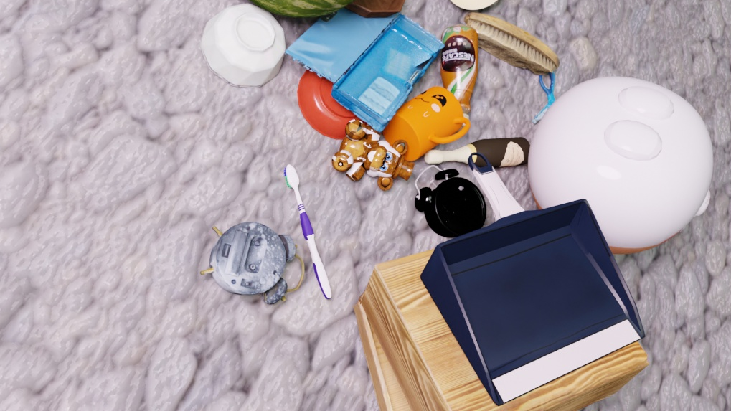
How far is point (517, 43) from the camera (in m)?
1.089
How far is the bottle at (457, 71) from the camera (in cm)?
103.8
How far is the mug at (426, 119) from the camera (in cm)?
96.0
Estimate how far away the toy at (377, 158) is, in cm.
92.9
